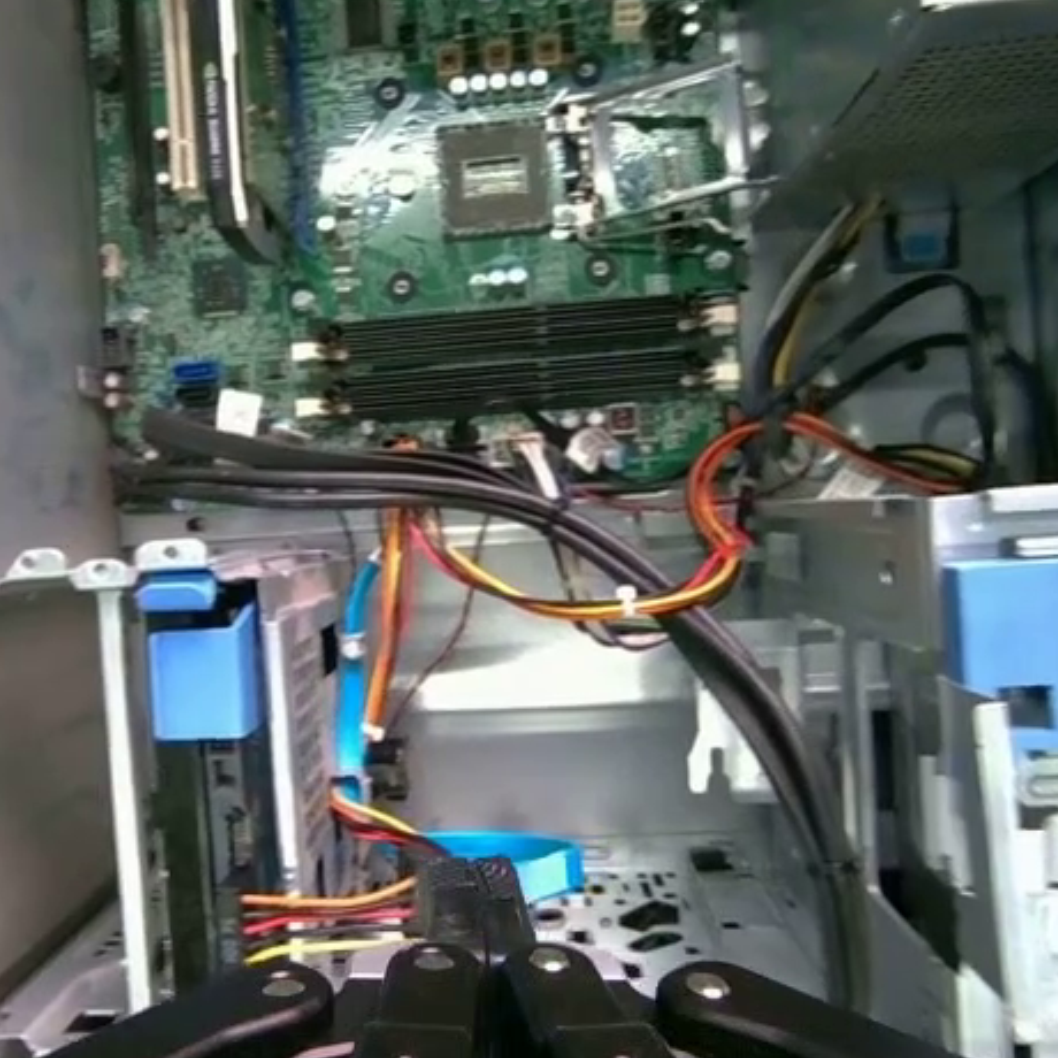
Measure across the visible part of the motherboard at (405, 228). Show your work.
True span ≈ 24.3 cm
Edge pixels: (102, 228), (732, 228)
Apparent span = 732 - 102 = 630 px
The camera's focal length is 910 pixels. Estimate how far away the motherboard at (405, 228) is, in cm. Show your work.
Distance = focal length · true span / apparent span = 910 · 24.3 / 630 = 35.1 cm
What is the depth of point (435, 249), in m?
0.347
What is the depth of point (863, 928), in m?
0.218
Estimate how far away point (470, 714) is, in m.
0.366
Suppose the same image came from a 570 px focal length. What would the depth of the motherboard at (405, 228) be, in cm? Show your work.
Distance = focal length · true span / apparent span = 570 · 24.3 / 630 = 22.0 cm
